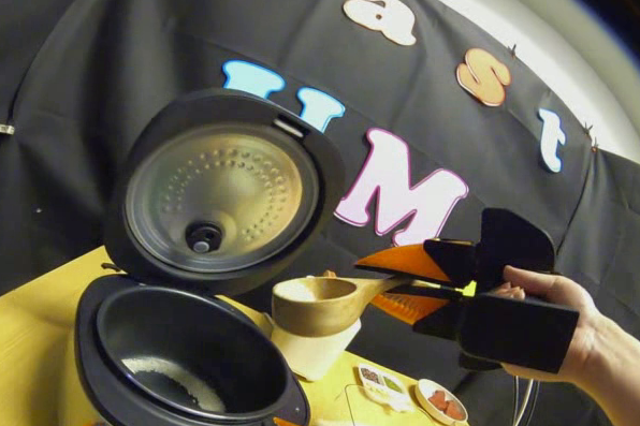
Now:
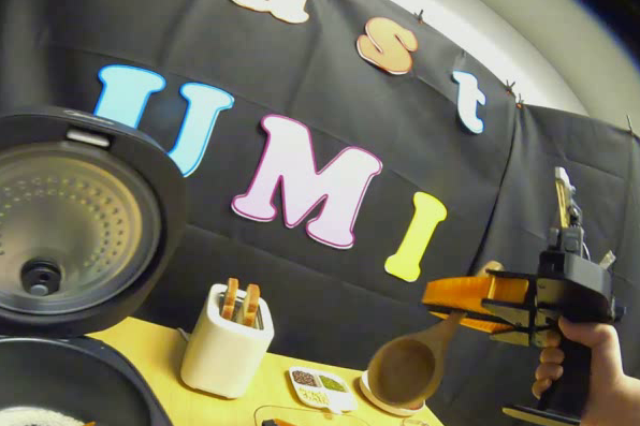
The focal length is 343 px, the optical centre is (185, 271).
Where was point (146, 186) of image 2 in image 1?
[316, 175]
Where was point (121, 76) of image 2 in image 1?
[244, 72]
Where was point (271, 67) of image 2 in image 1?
[379, 83]
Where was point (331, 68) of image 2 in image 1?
[432, 91]
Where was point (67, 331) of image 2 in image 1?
[205, 289]
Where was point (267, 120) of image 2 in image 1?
[372, 133]
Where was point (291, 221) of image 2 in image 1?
[381, 229]
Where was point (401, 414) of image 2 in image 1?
[445, 422]
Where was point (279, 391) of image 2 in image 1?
[349, 382]
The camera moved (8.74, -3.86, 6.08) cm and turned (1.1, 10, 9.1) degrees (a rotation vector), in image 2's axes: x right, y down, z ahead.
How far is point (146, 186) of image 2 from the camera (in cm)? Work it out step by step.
In image 1: (316, 175)
Lens distortion: too large to triangulate
Estimated depth ~ 27.2 cm
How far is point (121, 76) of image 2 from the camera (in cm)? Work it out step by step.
In image 1: (244, 72)
Lens distortion: too large to triangulate
Estimated depth ~ 69.8 cm
